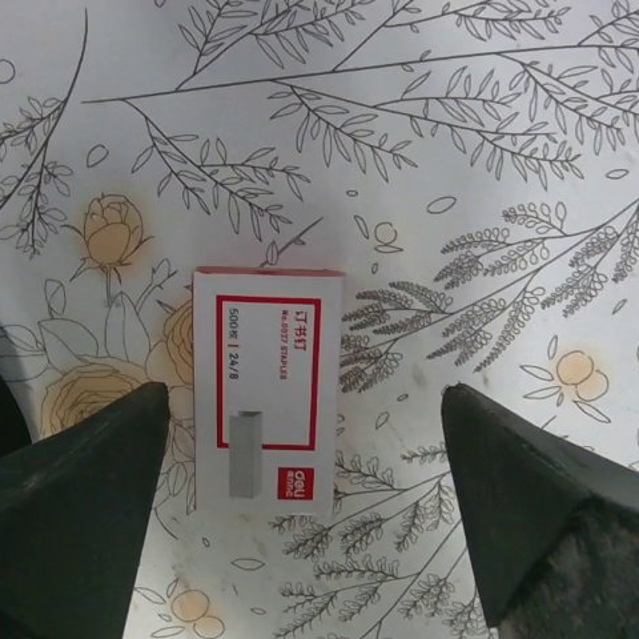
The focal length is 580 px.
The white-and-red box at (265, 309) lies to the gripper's left.
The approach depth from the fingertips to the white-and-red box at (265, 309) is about 0.7 in.
